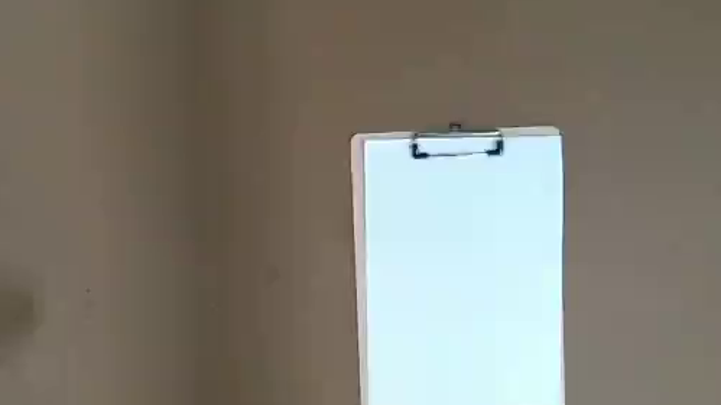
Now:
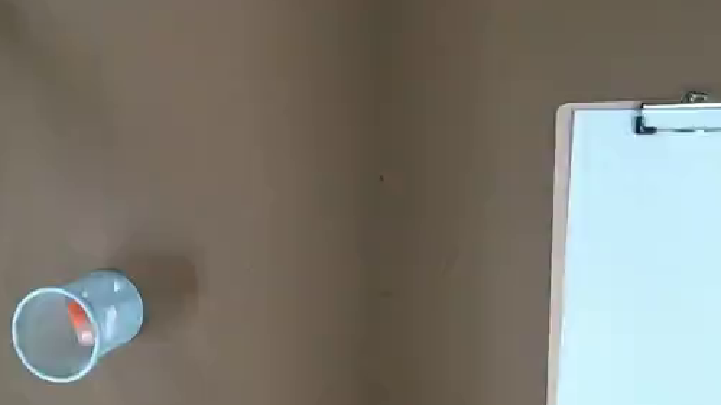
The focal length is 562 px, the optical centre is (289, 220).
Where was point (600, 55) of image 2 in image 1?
[381, 94]
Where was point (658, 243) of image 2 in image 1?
[437, 248]
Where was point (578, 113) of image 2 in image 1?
[367, 142]
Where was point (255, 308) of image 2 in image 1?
[92, 332]
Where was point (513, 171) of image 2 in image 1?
[318, 192]
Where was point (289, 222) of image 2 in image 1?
[122, 246]
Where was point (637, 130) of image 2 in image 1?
[414, 155]
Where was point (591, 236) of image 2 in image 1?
[385, 245]
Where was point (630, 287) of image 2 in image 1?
[419, 286]
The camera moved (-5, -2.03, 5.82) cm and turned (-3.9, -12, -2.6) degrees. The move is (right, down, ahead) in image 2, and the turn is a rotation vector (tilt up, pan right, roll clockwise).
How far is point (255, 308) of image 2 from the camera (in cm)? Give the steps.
In image 1: (92, 332)
Lens distortion: small
With the camera's turn undone = (92, 332) rotated by (3.9, 12, 2.6) degrees = (214, 282)
Parallax in x = 214 − 255 = -41 px
Pixels from centre = 214 − 289 = -75 px
Depth = (focal length × move right − pixels from centre × move ahead) ÷ parallax = (562 × (-5) − (-75) × 5.82) ÷ (-41) = (-2810 − (-436.5)) ÷ (-41) = -2373.5 ÷ (-41) = 57.9 cm
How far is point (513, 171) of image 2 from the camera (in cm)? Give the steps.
In image 1: (318, 192)
Lens distortion: small
With the camera's turn undone = (318, 192) rotated by (3.9, 12, 2.6) degrees = (442, 156)
Parallax in x = 442 − 513 = -71 px
Pixels from centre = 442 − 289 = 153 px
Depth = (focal length × move right − pixels from centre × move ahead) ÷ parallax = (562 × (-5) − 153 × 5.82) ÷ (-71) = (-2810 − 890.46) ÷ (-71) = -3700.46 ÷ (-71) = 52.1 cm
